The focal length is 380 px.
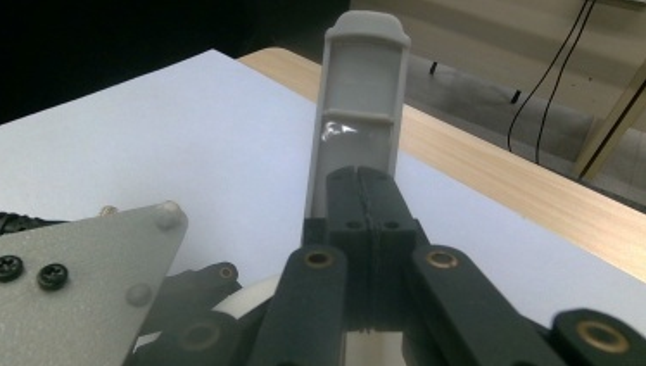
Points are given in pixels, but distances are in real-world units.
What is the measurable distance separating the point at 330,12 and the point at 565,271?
3.694 ft

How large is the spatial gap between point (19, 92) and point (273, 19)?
0.608 meters

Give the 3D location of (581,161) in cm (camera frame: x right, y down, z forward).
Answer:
(91.3, -7.7, 131.9)

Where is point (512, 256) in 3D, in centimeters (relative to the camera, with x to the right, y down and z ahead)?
(13.0, 5.0, 25.8)

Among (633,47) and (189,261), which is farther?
(633,47)

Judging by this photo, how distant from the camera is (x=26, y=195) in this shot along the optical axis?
0.277 meters

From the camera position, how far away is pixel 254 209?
27.8 centimetres

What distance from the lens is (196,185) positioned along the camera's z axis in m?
0.293

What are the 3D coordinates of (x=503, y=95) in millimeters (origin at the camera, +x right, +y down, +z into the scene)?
(844, -409, 1742)

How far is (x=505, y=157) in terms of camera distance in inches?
14.62

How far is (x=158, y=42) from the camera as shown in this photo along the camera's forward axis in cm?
77.2

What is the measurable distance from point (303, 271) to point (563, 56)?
54.35 inches

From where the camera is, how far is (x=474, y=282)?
2.53 inches

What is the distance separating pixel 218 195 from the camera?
0.286 m

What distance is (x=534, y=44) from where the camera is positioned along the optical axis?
118.2 cm

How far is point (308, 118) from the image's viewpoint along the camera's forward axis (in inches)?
14.42

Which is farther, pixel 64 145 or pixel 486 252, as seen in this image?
pixel 64 145

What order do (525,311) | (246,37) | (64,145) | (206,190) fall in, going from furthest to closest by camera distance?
(246,37) > (64,145) > (206,190) > (525,311)

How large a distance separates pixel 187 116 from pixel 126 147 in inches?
2.49

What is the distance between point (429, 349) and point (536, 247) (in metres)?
0.237

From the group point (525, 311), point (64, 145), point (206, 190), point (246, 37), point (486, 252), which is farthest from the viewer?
point (246, 37)

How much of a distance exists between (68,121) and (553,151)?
5.216 feet

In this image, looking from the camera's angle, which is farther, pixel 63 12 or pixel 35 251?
pixel 63 12
